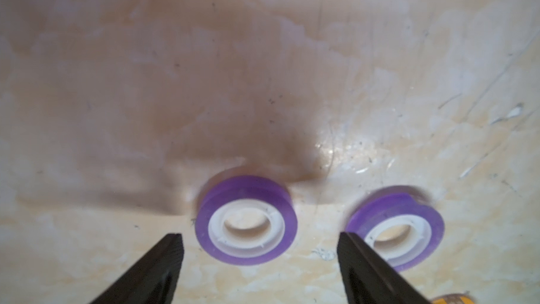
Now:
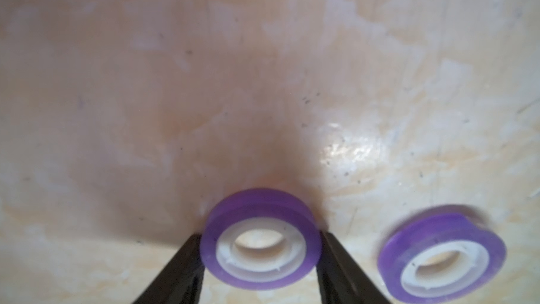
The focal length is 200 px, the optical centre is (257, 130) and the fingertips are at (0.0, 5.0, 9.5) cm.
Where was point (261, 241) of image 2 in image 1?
[246, 221]
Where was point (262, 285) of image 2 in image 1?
[249, 260]
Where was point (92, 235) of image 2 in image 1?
[95, 221]
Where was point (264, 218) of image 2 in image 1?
[248, 201]
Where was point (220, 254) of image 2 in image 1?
[212, 233]
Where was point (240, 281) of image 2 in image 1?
[230, 257]
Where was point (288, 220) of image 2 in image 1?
[268, 202]
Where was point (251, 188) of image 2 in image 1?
[233, 175]
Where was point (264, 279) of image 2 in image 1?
[251, 255]
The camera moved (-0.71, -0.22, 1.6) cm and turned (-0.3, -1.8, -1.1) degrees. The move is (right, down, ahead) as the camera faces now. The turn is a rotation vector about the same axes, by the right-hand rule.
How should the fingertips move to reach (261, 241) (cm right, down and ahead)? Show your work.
Match in image 1: (246, 221)
Lens distortion: small
With the camera's turn undone = (246, 221) rotated by (0.3, 1.8, 1.1) degrees = (251, 219)
Shift in y = 219 − 241 = -22 px
Pixels from centre = 219 − 130 = 89 px
Depth = (focal length × move down − pixels from centre × move ahead) ÷ shift = (200 × (-0.22) − 89 × 1.6) ÷ (-22) = (-44 − 142.4) ÷ (-22) = -186.4 ÷ (-22) = 8.5 cm
Right of the camera ≈ 0.2 cm
Down from the camera ≈ 4.4 cm
Offset = (right, down, depth) − fingertips = (0.2, 4.4, 8.5) − (0.0, 5.0, 9.5) = (0.2, -0.6, -1.0) cm
Is that point where the fingertips would close? maybe
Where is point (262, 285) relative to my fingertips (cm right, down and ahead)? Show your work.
Match in image 1: (249, 260)
Lens distortion: small
With the camera's turn undone = (249, 260) rotated by (0.3, 1.8, 1.1) degrees = (253, 258)
Shift in y = 258 − 285 = -27 px
Pixels from centre = 258 − 130 = 128 px
Depth = (focal length × move down − pixels from centre × move ahead) ÷ shift = (200 × (-0.22) − 128 × 1.6) ÷ (-27) = (-44 − 204.8) ÷ (-27) = -248.8 ÷ (-27) = 9.2 cm
Right of the camera ≈ 0.2 cm
Down from the camera ≈ 6.7 cm
Offset = (right, down, depth) − fingertips = (0.2, 6.7, 9.2) − (0.0, 5.0, 9.5) = (0.2, 1.7, -0.3) cm
Is that point where the fingertips would close? maybe
